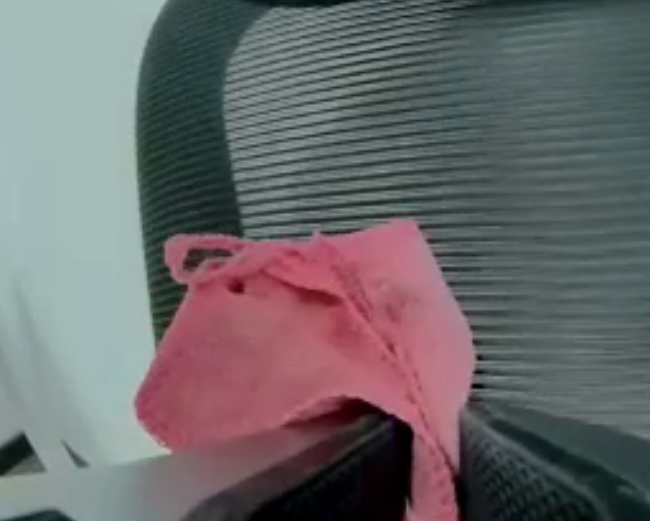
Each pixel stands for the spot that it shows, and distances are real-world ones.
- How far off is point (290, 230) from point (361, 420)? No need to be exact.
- Around 91 millimetres.
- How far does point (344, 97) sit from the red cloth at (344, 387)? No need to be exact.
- I'd say 108 millimetres.
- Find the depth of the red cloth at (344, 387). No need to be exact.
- Estimated at 105 millimetres.
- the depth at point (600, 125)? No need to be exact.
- 88 millimetres, roughly.
